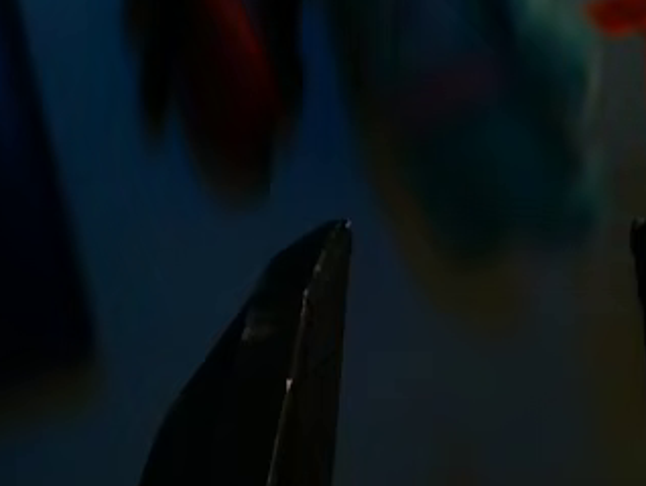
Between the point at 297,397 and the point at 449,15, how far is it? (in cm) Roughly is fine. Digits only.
13
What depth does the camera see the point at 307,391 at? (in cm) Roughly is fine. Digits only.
9
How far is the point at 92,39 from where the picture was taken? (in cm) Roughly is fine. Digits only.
21
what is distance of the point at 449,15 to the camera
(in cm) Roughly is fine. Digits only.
19
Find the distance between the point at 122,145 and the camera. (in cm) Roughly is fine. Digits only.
21
